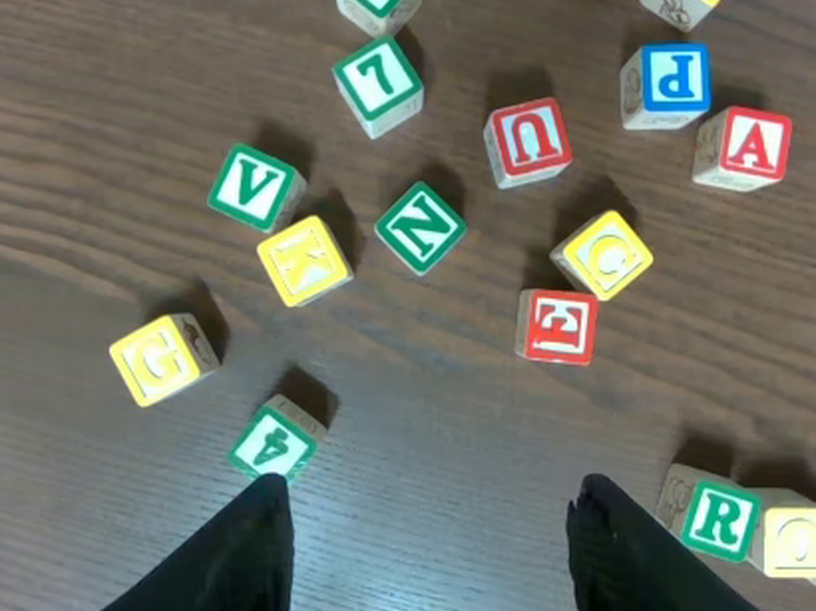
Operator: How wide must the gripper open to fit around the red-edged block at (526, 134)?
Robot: Somewhere near 0.034 m.
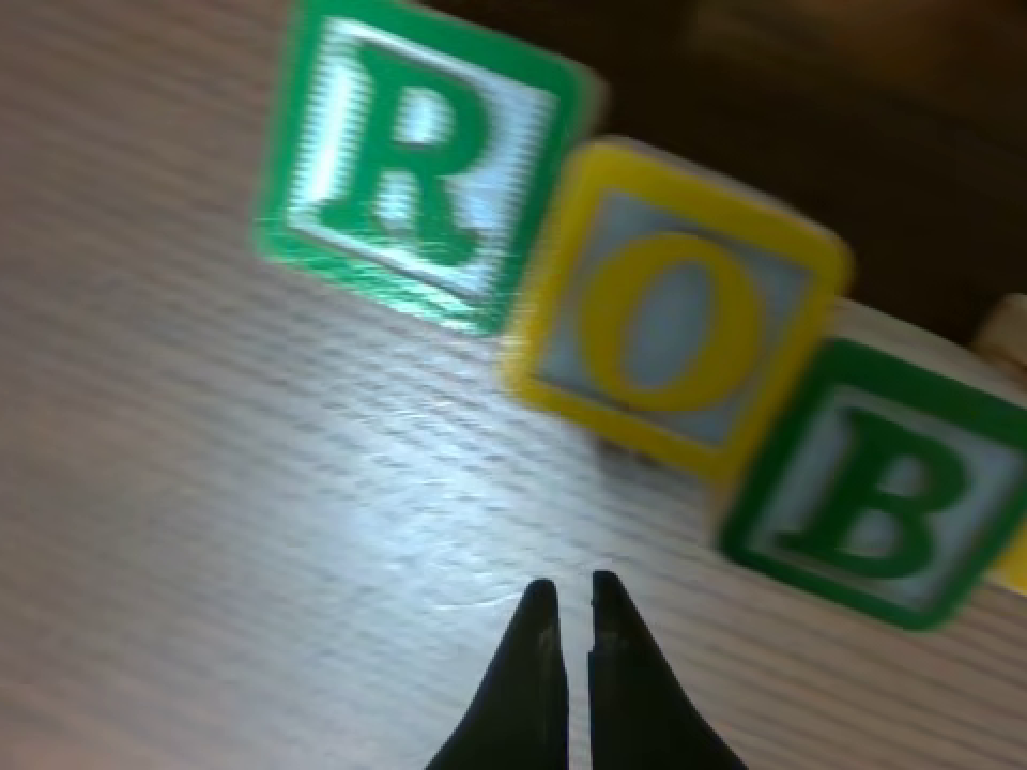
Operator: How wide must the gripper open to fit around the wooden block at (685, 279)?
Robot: Somewhere near 0.030 m.
